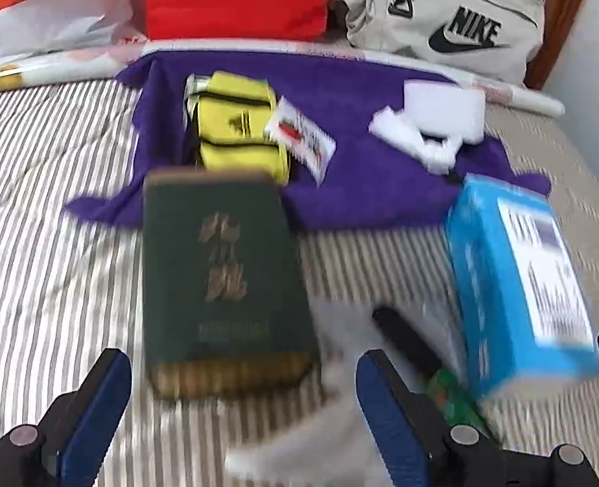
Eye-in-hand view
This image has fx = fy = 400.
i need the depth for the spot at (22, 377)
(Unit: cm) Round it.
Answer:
Approximately 18 cm.
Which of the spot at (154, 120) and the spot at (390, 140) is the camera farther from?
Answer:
That would be the spot at (390, 140).
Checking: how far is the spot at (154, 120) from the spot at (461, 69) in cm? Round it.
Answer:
I get 42 cm.
